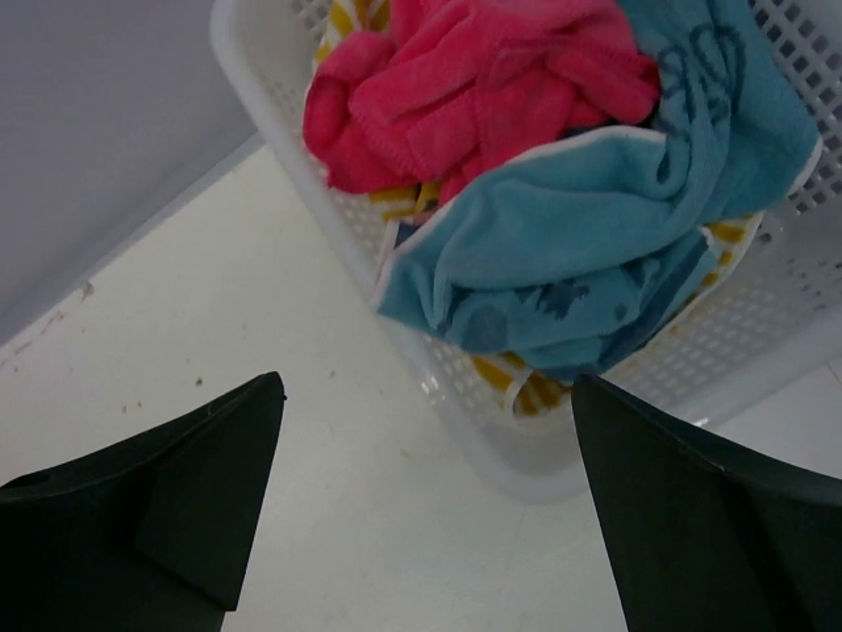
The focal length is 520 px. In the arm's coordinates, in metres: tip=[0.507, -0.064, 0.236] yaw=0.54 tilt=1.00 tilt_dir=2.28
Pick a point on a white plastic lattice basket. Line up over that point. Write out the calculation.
White plastic lattice basket: pixel (770, 325)
Spot straight below the gripper: (492, 382)
Offset right in the picture ≈ 0.139 m
Offset up in the picture ≈ 0.029 m
Picture right, in the arm's axes = (cos(yaw), sin(yaw)) = (cos(0.54), sin(0.54)) = (0.858, 0.514)
Picture up, in the arm's axes = (-sin(yaw), cos(yaw)) = (-0.514, 0.858)
Move = offset right * picture right + offset up * picture up = 0.139 * (0.858, 0.514) + 0.029 * (-0.514, 0.858) = (0.104, 0.096) m
Target = tip + move = (0.507, -0.064) + (0.104, 0.096) = (0.611, 0.032) m
Distance to move = sqrt(0.104^2 + 0.096^2) = 0.142 m
Lined up to begin with (within 0.02 m)? 0.142 >= 0.02, so no
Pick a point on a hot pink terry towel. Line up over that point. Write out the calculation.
Hot pink terry towel: pixel (475, 82)
Spot straight below the gripper: (492, 382)
Offset right in the picture ≈ 0.000 m
Offset up in the picture ≈ 0.146 m
Picture right, in the arm's axes = (cos(yaw), sin(yaw)) = (cos(0.54), sin(0.54)) = (0.858, 0.514)
Picture up, in the arm's axes = (-sin(yaw), cos(yaw)) = (-0.514, 0.858)
Move = offset right * picture right + offset up * picture up = 0.000 * (0.858, 0.514) + 0.146 * (-0.514, 0.858) = (-0.075, 0.125) m
Target = tip + move = (0.507, -0.064) + (-0.075, 0.125) = (0.432, 0.061) m
Distance to move = sqrt((-0.075)^2 + 0.125^2) = 0.146 m
Lined up to begin with (within 0.02 m)? 0.146 >= 0.02, so no
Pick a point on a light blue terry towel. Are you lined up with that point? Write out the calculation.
Light blue terry towel: pixel (571, 249)
Spot straight below the gripper: (492, 382)
Offset right in the picture ≈ 0.043 m
Offset up in the picture ≈ 0.068 m
Picture right, in the arm's axes = (cos(yaw), sin(yaw)) = (cos(0.54), sin(0.54)) = (0.858, 0.514)
Picture up, in the arm's axes = (-sin(yaw), cos(yaw)) = (-0.514, 0.858)
Move = offset right * picture right + offset up * picture up = 0.043 * (0.858, 0.514) + 0.068 * (-0.514, 0.858) = (0.002, 0.080) m
Target = tip + move = (0.507, -0.064) + (0.002, 0.080) = (0.509, 0.016) m
Distance to move = sqrt(0.002^2 + 0.080^2) = 0.080 m
Lined up (within 0.02 m)? 0.080 >= 0.02, so no
